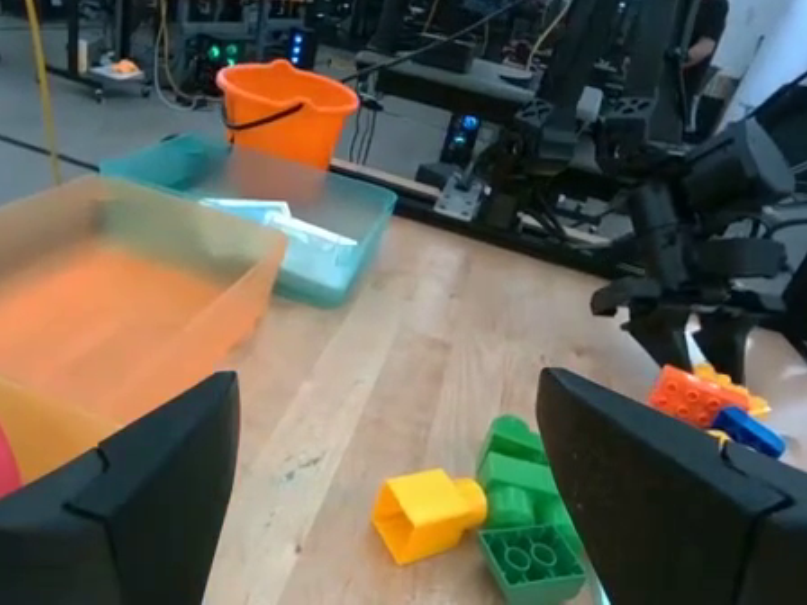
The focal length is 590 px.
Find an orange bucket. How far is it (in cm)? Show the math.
Location: (289, 107)
Endpoints: (224, 91), (343, 126)
Apparent size = sqrt((343 - 224)^2 + (126 - 91)^2) = 124 px
Physical size ≈ 13.7 cm
Depth = focal length * physical size / apparent size = 590 * 13.7 / 124 = 65.2 cm
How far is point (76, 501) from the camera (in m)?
0.061
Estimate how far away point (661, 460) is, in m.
0.071
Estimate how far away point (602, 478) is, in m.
0.085
